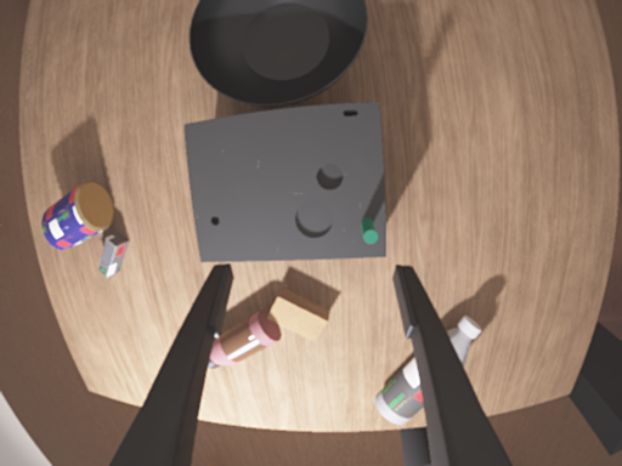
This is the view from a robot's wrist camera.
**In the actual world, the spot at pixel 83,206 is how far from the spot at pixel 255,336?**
About 28 centimeters

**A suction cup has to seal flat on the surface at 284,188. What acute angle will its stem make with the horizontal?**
About 90 deg

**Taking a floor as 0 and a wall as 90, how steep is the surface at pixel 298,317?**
About 0 deg

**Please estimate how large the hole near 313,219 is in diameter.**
About 3 centimeters

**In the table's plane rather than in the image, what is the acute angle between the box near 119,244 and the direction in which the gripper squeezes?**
About 58 deg

